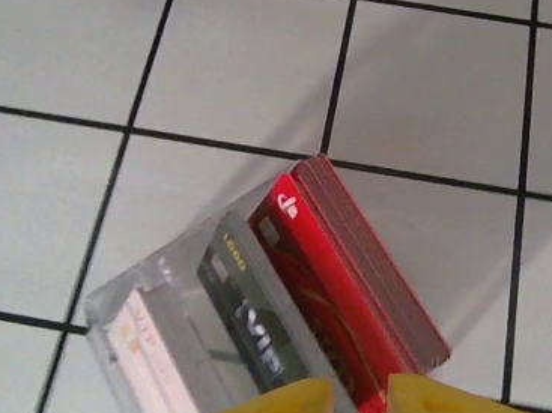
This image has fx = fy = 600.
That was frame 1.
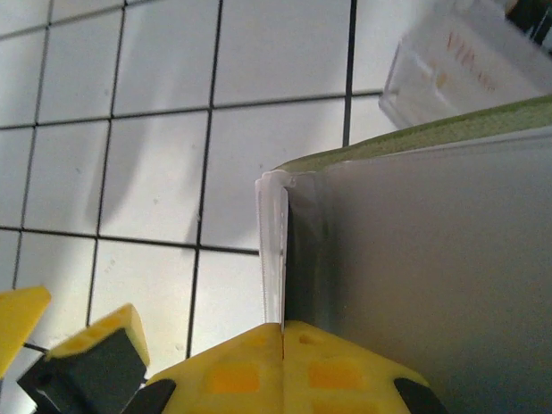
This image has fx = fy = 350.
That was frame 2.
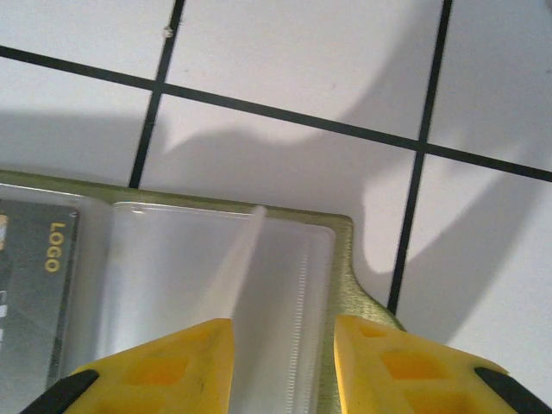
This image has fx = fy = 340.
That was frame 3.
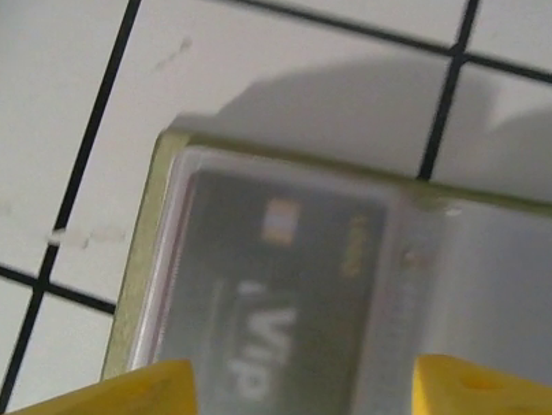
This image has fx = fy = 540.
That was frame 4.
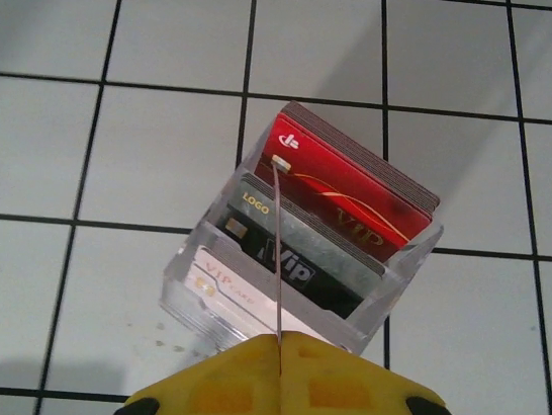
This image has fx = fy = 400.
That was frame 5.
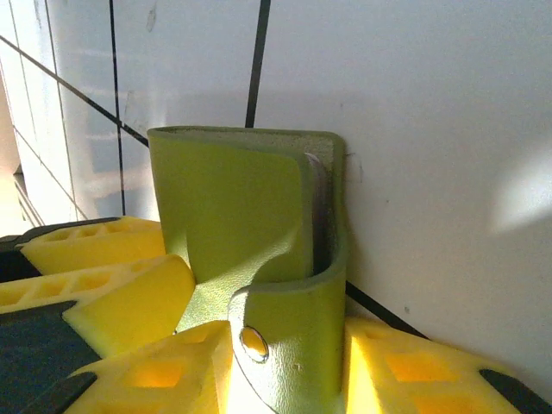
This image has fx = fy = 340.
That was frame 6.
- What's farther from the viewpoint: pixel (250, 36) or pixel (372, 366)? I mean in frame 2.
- pixel (250, 36)
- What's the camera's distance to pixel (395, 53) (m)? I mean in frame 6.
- 0.068 m
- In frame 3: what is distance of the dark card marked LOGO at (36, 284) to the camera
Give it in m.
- 0.106 m
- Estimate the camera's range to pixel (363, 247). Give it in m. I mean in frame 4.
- 0.146 m
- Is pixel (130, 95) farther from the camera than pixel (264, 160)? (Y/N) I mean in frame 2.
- Y
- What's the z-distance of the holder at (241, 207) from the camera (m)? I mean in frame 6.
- 0.085 m
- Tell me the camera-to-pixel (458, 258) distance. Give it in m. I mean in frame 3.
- 0.125 m
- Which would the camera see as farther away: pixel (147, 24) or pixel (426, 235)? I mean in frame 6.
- pixel (147, 24)
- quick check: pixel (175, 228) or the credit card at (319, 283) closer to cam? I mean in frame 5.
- the credit card at (319, 283)
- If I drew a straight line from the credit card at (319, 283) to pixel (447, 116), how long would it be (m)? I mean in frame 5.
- 0.166 m
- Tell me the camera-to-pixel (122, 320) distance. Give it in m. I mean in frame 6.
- 0.099 m
